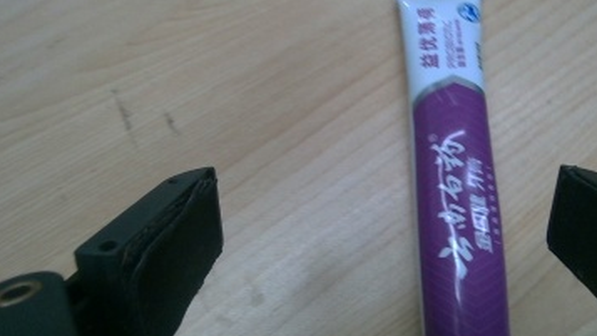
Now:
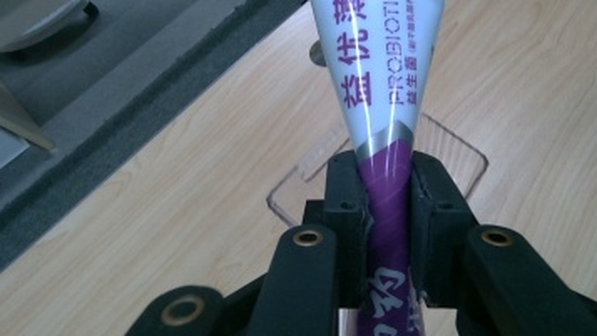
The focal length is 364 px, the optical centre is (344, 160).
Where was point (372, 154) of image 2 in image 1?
moved
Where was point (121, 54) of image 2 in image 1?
out of view
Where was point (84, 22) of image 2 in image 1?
out of view
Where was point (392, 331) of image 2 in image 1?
moved
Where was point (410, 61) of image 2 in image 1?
moved
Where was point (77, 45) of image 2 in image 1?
out of view
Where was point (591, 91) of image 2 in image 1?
out of view
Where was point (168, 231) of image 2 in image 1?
out of view
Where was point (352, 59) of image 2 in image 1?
moved
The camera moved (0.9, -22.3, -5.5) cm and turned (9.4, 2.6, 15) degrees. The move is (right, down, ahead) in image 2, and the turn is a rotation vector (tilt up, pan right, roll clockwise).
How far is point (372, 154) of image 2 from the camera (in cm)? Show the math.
In image 1: it moved, so can't triangulate
Depth by eye: about 9.5 cm
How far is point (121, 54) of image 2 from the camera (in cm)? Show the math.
In image 1: out of view, so can't triangulate
Depth by eye: about 141.4 cm
